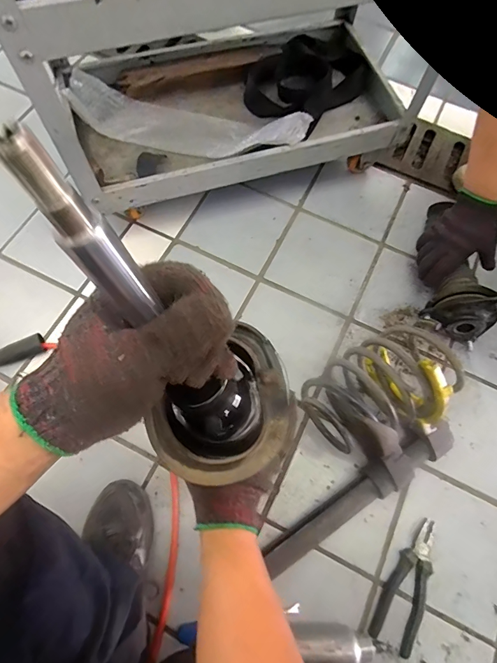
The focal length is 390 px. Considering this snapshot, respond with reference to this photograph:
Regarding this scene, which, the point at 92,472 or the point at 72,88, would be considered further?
the point at 72,88

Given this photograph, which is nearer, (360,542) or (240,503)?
(240,503)

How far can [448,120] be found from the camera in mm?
1152

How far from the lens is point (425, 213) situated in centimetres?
95.0

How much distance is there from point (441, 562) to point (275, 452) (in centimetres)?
50.3

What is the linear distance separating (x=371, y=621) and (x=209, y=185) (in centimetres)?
83.5

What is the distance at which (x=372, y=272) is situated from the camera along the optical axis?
2.905 ft

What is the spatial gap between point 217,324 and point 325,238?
2.504 ft

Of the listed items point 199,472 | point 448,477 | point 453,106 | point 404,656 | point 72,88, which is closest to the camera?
point 199,472

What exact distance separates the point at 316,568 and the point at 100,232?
67.1cm

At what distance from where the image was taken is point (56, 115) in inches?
22.46

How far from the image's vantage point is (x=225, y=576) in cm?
33.7

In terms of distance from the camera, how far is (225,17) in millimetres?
590

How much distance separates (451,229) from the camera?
0.741 m

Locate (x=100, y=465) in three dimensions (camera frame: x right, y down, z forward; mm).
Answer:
(-266, 242, 700)

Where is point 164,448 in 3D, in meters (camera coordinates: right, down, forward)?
(-0.084, 0.117, 0.388)

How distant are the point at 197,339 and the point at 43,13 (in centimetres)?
49.7

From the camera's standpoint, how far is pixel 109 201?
2.461ft

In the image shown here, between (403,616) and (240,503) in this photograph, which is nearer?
(240,503)

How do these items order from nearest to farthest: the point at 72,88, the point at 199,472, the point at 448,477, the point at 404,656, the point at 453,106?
the point at 199,472
the point at 404,656
the point at 448,477
the point at 72,88
the point at 453,106

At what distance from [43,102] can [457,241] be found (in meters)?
0.725

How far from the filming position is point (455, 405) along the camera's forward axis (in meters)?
0.773

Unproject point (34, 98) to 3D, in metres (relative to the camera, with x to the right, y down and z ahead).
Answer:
(-0.294, -0.320, 0.533)
